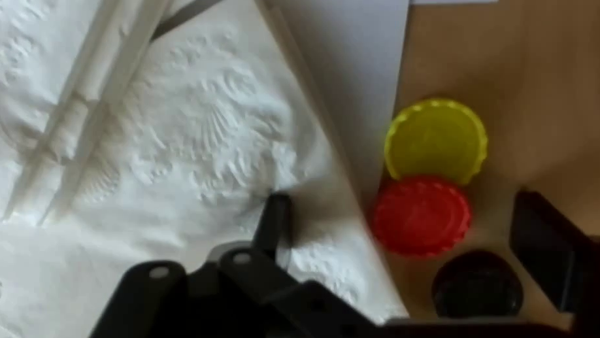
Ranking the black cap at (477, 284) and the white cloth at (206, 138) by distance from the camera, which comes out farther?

It's the black cap.

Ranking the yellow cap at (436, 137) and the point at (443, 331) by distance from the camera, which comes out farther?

It's the yellow cap at (436, 137).

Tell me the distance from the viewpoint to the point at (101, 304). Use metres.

Roughly 0.162 metres.

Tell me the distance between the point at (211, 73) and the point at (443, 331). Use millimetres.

Looks like 88 millimetres.

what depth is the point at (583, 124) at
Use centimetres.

Somewhere near 14.6 centimetres.

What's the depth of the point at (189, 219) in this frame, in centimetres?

14.9 centimetres or so.

